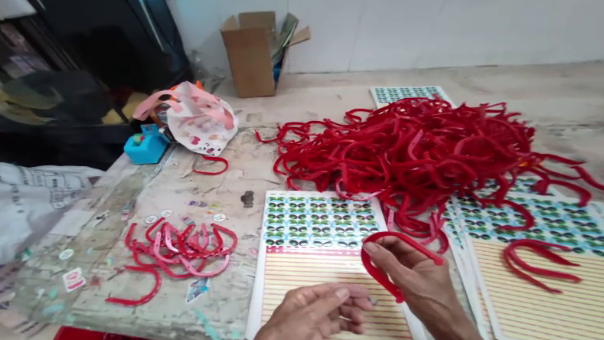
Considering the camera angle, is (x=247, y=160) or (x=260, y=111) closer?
(x=247, y=160)

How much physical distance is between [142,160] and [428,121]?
691 mm

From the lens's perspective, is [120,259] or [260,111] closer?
[120,259]

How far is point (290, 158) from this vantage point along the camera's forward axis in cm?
59.1

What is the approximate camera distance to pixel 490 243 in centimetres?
45.1

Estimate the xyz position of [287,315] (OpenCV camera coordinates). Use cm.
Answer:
(-1.4, 19.0, 21.7)

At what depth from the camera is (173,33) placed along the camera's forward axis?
2.972ft

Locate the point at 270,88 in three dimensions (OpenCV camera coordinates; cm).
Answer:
(-12.3, -38.4, 90.9)

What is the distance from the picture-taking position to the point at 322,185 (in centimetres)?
53.9

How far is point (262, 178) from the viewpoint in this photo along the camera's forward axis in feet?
1.86

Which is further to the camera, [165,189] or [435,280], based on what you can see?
[165,189]

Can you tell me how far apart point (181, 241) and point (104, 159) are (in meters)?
0.73

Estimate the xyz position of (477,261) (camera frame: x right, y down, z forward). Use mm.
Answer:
(274, 197, 421)

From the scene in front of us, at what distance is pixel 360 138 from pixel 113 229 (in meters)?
0.56

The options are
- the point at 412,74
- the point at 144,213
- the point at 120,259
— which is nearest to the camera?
the point at 120,259

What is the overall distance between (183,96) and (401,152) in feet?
1.85

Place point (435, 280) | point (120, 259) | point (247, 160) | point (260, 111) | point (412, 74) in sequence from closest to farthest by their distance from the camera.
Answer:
point (435, 280) < point (120, 259) < point (247, 160) < point (260, 111) < point (412, 74)

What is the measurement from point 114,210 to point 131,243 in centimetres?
13.7

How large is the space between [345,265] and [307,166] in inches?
10.83

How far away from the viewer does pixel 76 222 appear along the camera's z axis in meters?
0.43

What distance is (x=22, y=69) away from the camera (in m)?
2.46

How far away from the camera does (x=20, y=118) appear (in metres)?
0.63

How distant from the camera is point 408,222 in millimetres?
456
